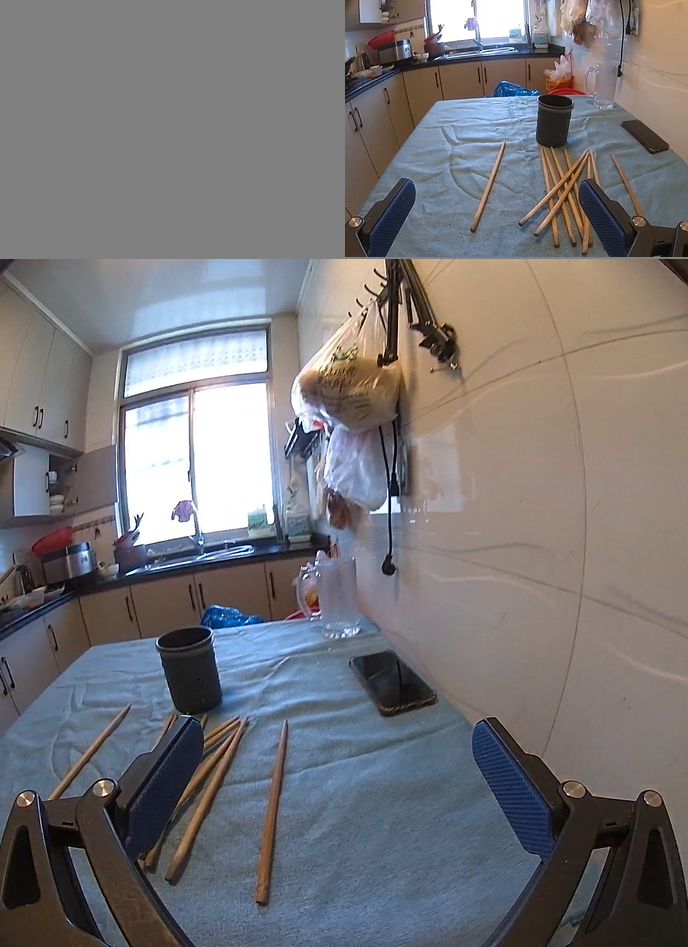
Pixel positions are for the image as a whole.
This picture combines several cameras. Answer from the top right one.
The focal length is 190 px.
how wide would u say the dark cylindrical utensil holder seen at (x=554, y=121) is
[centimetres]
7.2 centimetres
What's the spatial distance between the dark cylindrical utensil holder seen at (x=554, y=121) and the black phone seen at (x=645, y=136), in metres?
0.283 metres
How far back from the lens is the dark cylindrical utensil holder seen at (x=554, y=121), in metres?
0.389 metres
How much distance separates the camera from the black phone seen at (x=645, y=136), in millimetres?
408 millimetres
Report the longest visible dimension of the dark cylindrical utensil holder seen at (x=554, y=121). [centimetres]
12.2 centimetres
